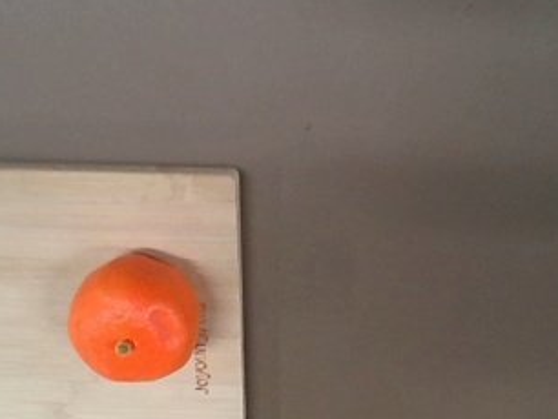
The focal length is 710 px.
Tell me how far into the scene the spot at (363, 288) sits, measured from the camera.
[A] 44.4 cm [B] 92.5 cm

[A] 44.4 cm

Now find how far the spot at (345, 70) is from the spot at (504, 42).
[A] 8.6 cm [B] 15.8 cm

[A] 8.6 cm

Work out how far the spot at (92, 133) is from the camera's viewpoint.
[A] 41.8 cm [B] 74.5 cm

[A] 41.8 cm

From the camera, how far is the spot at (345, 70)?
[A] 39.6 cm [B] 25.6 cm [C] 16.5 cm [D] 61.3 cm

[A] 39.6 cm

How much distance separates the camera from the spot at (403, 106)?
[A] 85.2 cm [B] 40.1 cm

[B] 40.1 cm

Tell me the distance from the viewpoint to the spot at (256, 317).
[A] 45.7 cm [B] 26.1 cm

[A] 45.7 cm

